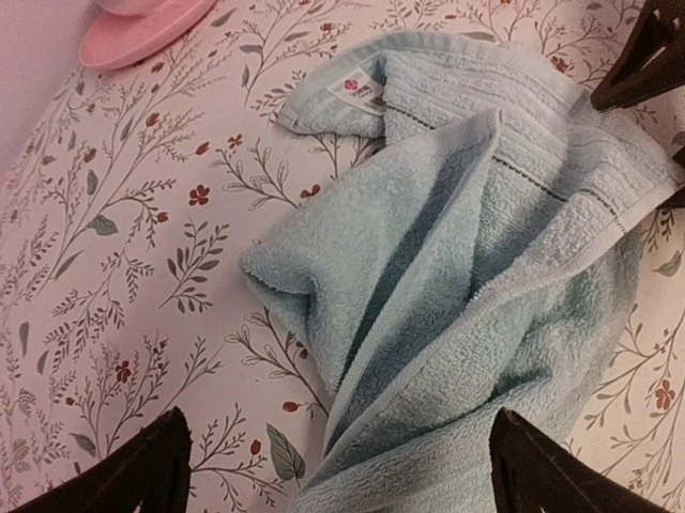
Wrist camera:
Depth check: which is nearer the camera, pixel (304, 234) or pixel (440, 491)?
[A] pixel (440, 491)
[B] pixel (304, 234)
[A]
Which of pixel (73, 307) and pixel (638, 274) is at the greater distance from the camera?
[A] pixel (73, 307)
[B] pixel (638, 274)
[A]
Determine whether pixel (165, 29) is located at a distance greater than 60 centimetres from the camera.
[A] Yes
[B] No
[B]
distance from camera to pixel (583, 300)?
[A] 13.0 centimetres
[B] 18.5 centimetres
[A]
